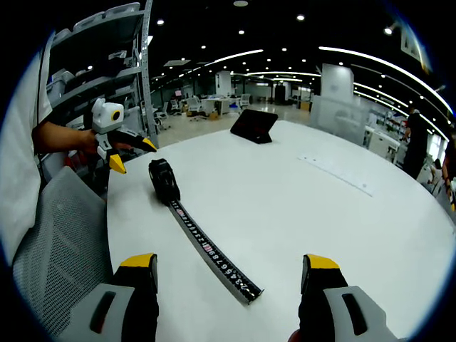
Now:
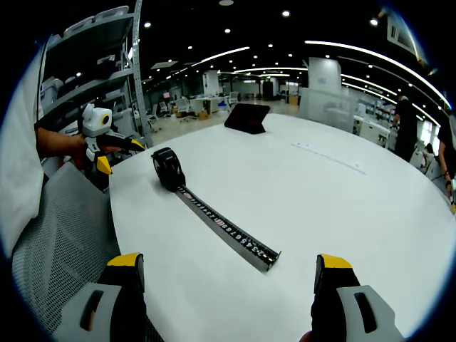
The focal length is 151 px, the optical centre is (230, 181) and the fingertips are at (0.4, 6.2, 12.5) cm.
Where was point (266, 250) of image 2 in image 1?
[250, 284]
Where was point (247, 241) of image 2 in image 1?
[232, 273]
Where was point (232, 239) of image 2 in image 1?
[217, 268]
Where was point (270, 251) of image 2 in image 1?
[254, 287]
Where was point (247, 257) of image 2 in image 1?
[230, 288]
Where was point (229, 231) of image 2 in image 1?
[216, 259]
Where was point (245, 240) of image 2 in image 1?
[230, 271]
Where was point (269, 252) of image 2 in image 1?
[253, 287]
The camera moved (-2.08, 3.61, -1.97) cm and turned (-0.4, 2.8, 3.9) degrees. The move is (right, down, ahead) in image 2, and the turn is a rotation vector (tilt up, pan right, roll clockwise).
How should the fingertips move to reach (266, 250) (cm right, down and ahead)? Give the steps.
Match in image 1: (250, 284)
Lens distortion: too large to triangulate
Estimated depth ≈ 17.6 cm
Right of the camera ≈ 4.7 cm
Down from the camera ≈ 8.9 cm
Offset = (right, down, depth) − fingertips = (4.7, 8.9, 17.6) − (0.4, 6.2, 12.5) = (4.3, 2.7, 5.1) cm
Would the fingertips close on that exact spot? no
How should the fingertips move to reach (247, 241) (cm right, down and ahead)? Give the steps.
Match in image 1: (232, 273)
Lens distortion: too large to triangulate
Estimated depth ≈ 19.3 cm
Right of the camera ≈ 2.4 cm
Down from the camera ≈ 8.3 cm
Offset = (right, down, depth) − fingertips = (2.4, 8.3, 19.3) − (0.4, 6.2, 12.5) = (2.0, 2.1, 6.8) cm
Would the fingertips close on that exact spot? no
